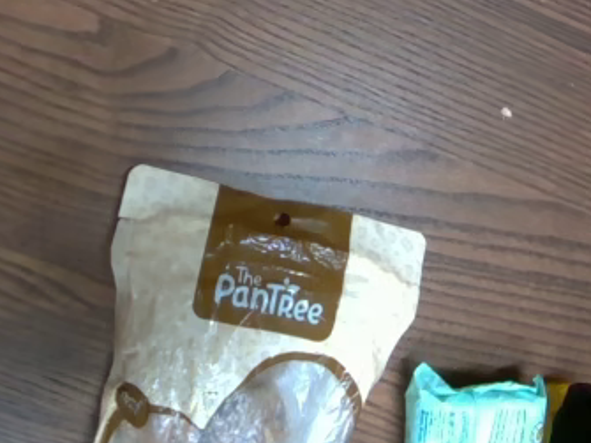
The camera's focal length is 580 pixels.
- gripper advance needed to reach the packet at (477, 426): 142mm
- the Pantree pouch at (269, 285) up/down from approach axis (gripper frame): Down: 77mm
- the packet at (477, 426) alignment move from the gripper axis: Right: 116mm and down: 152mm
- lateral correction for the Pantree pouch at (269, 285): Right: 10mm
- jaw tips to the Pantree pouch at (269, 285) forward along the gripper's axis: 157mm
